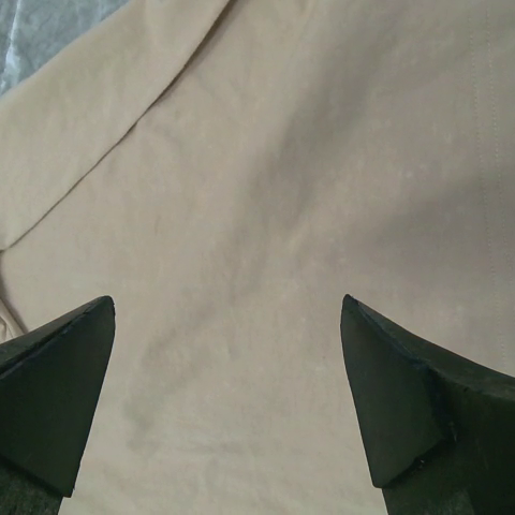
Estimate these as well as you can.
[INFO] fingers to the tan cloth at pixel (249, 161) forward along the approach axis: 11.2 centimetres
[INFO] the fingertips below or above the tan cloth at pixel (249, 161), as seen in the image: below
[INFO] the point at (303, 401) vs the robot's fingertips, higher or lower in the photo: lower
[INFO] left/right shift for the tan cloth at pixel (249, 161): right: 0.9 centimetres
